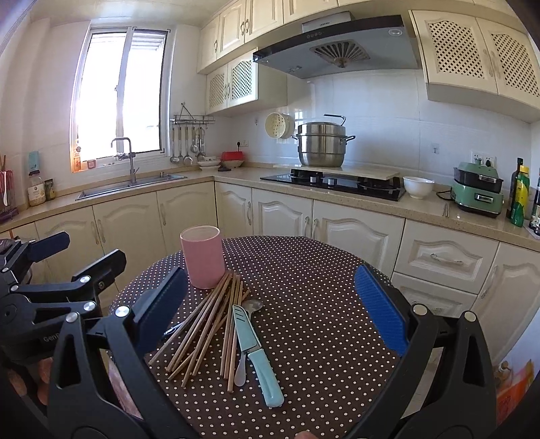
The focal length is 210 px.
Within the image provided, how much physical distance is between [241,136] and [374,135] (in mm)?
1318

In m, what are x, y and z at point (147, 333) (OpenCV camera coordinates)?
(-0.048, 0.049, 0.060)

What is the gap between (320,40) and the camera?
0.751 meters

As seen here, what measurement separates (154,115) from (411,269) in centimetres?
215.1

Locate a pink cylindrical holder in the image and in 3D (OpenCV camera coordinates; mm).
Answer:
[202,257], at (-128, 92, 367)

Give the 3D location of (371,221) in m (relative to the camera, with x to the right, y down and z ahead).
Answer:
(0.379, 0.050, 0.723)

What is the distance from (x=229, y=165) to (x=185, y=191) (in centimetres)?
67.6

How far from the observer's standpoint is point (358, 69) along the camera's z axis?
103.9cm

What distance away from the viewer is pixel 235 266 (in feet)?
1.544

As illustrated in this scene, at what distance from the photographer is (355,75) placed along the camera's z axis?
1.089 meters

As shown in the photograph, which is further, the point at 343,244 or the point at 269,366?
the point at 343,244

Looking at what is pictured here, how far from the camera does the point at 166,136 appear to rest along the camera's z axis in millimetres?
1645

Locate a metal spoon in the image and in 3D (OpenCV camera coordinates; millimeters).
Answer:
[253, 305], at (-31, 170, 336)

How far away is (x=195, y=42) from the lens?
1.493 m

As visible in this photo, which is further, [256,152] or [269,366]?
[256,152]

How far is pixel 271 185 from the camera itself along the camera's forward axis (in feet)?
3.443

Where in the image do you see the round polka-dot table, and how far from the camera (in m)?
(321, 287), 0.392 m

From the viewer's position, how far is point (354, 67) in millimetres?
1023

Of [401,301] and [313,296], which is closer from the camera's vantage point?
[401,301]

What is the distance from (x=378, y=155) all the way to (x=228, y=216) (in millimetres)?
1059

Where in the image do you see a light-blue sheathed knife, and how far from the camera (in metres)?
[253, 351], 0.233 metres
